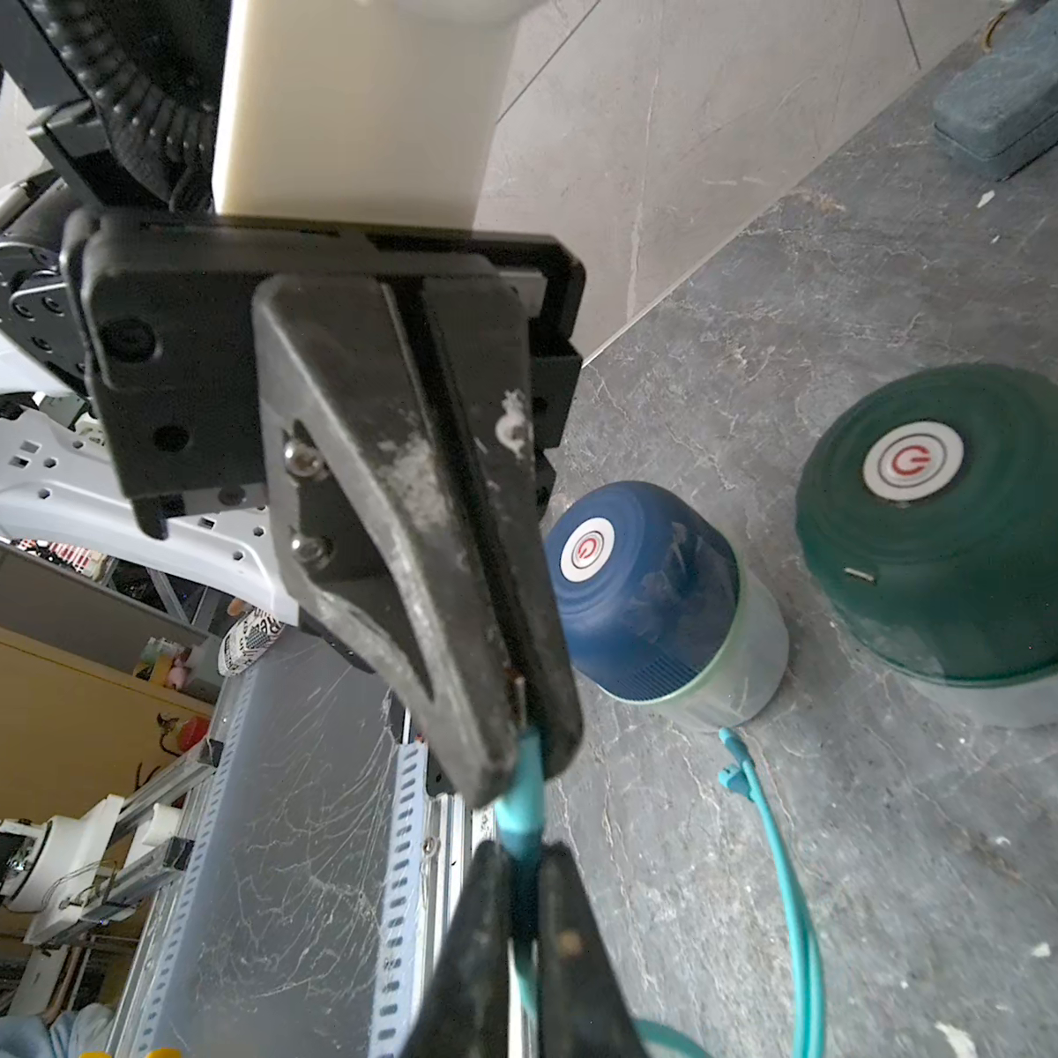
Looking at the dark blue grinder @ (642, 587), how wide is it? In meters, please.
0.082 metres
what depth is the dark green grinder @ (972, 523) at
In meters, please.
0.160 metres
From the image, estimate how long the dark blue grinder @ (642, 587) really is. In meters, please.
0.129 metres
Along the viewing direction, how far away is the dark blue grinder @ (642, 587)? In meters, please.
0.235 metres
